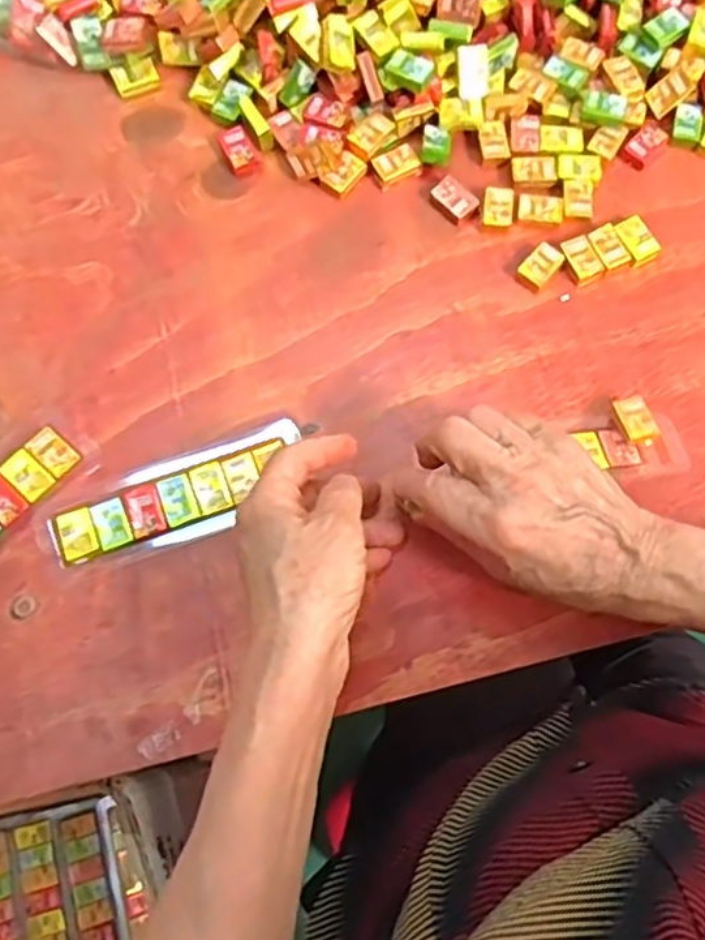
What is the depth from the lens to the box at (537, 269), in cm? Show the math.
Edge pixels: (557, 248), (522, 283)
Physical size parallel to the image plane ≈ 2.8 cm
Size in the image = √((557 - 522)² + (283 - 248)²) = 49 px
Focal length ≈ 760 px
Distance from the camera = focal length × physical size / size in the image = 760 × 2.8 / 49 = 43.4 cm
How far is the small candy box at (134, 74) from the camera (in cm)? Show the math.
Edge pixels: (113, 84), (157, 68)
Physical size parallel to the image plane ≈ 2.8 cm
Size in the image = √((157 - 113)² + (84 - 68)²) = 47 px
Distance from the camera = focal length × physical size / size in the image = 760 × 2.8 / 47 = 45.3 cm
